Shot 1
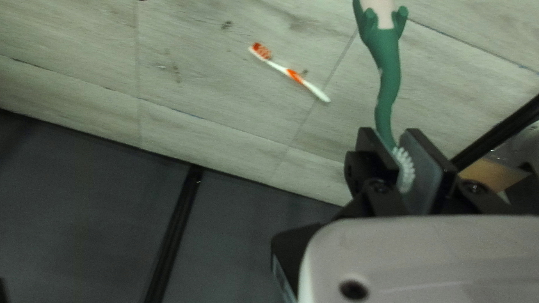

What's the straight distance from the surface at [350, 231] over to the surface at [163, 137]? That's roughly 24.7in.
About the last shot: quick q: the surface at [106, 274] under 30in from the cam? yes
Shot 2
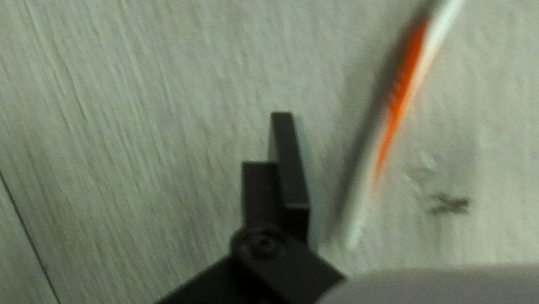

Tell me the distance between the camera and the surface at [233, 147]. Looks like 8.6in.
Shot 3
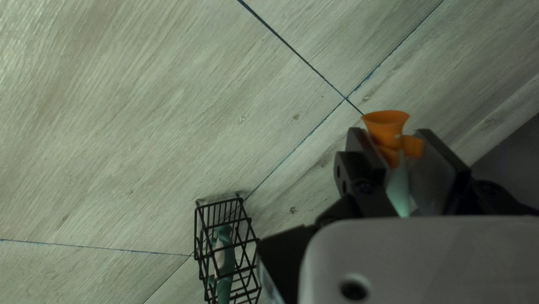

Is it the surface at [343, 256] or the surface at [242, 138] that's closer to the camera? It looks like the surface at [343, 256] is nearer.
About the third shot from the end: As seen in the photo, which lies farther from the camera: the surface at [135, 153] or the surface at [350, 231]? The surface at [135, 153], it's more distant.
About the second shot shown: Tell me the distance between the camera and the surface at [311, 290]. That's 3.8in.
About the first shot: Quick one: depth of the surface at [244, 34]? The depth is 17.5in.
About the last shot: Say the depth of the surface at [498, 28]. Looks like 14.8in.
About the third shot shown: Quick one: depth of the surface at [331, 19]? 10.6in, roughly.
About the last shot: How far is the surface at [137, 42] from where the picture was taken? Somewhere near 8.6in.
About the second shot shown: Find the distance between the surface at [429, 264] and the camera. Somewhere near 9.4in.
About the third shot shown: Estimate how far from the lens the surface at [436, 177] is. It's 4.8in away.
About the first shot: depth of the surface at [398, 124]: Estimated at 21.1in.
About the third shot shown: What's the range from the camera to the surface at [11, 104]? I'd estimate 8.3in.
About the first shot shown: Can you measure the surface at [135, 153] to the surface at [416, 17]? It comes to 27.2in.
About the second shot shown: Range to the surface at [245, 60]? Roughly 8.0in from the viewpoint.
